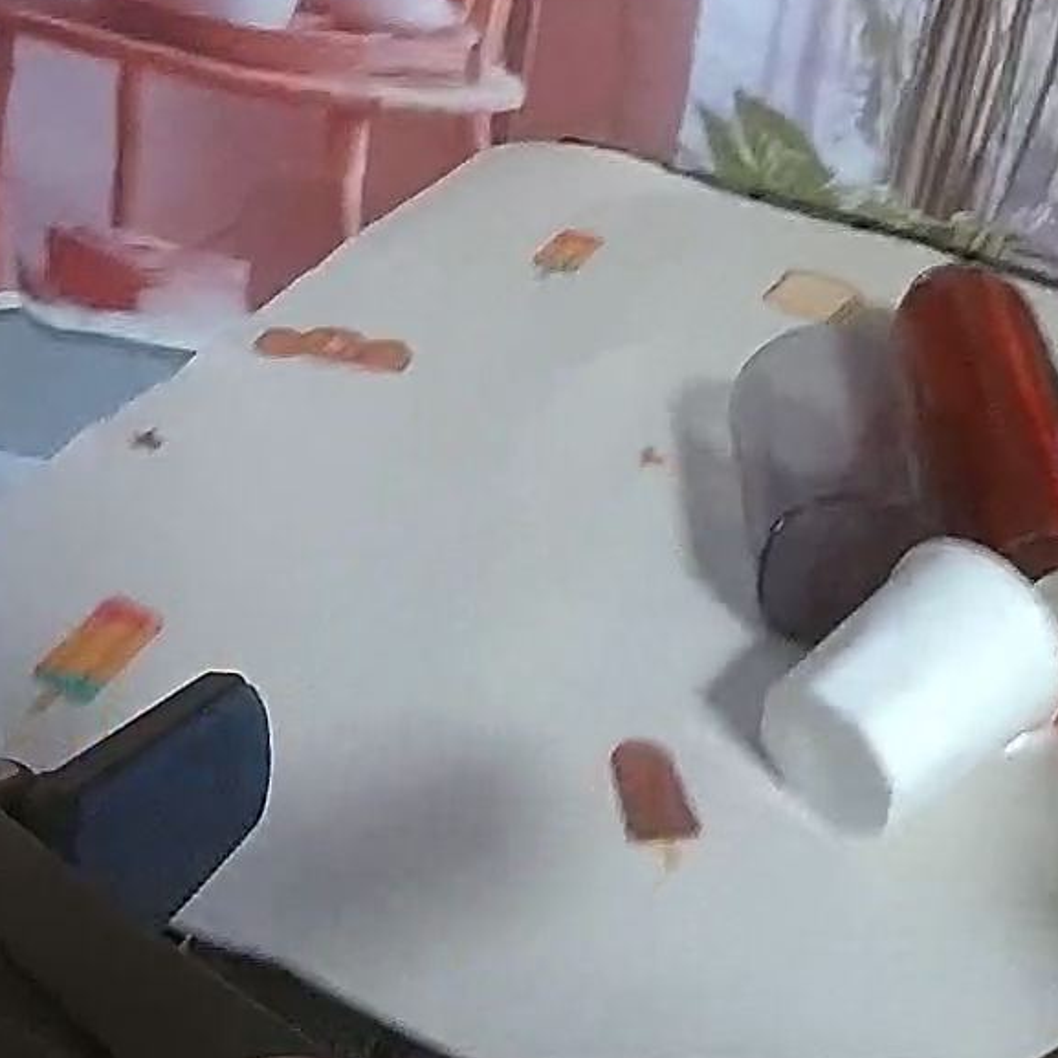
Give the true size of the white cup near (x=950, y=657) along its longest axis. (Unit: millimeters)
approximately 85 millimetres
